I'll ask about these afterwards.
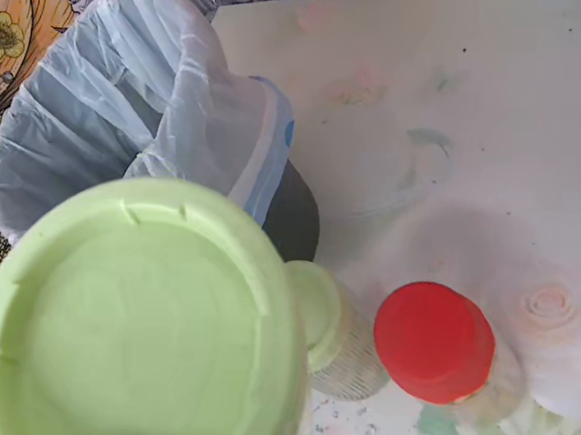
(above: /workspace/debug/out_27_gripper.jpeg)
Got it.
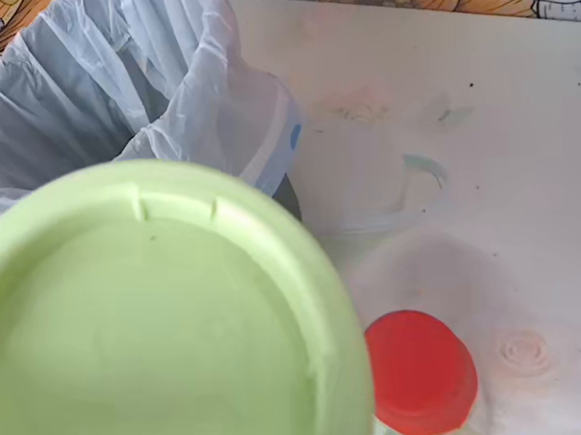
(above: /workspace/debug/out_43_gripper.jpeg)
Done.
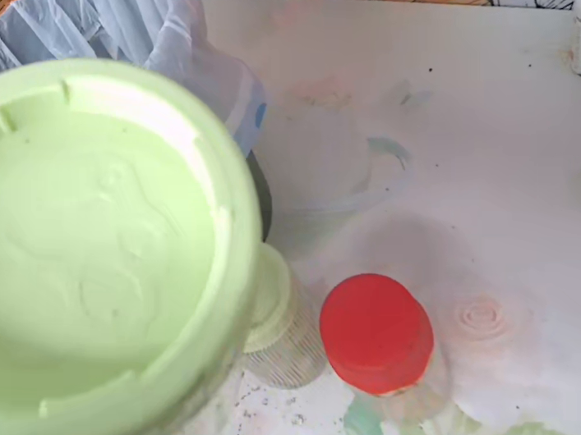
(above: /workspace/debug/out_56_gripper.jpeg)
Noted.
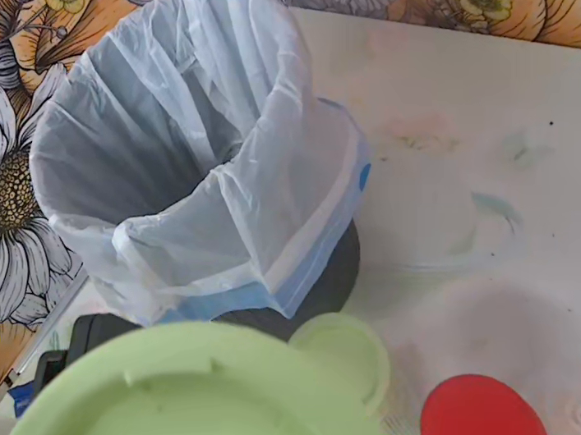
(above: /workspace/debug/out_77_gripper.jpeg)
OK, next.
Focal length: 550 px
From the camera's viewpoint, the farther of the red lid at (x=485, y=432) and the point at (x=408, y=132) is the point at (x=408, y=132).
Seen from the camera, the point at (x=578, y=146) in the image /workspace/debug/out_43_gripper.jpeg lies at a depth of 550 millimeters.
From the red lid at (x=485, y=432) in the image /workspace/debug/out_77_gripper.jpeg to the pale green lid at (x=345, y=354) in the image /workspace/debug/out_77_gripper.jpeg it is 93 millimeters.
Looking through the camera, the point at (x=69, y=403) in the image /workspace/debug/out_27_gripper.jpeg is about 114 millimeters away.
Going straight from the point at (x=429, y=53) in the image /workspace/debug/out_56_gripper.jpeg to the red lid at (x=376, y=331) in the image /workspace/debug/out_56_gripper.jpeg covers 362 millimeters.
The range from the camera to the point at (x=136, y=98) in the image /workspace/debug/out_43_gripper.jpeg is 527 millimeters.
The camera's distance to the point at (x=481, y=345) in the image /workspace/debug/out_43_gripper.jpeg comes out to 497 millimeters.
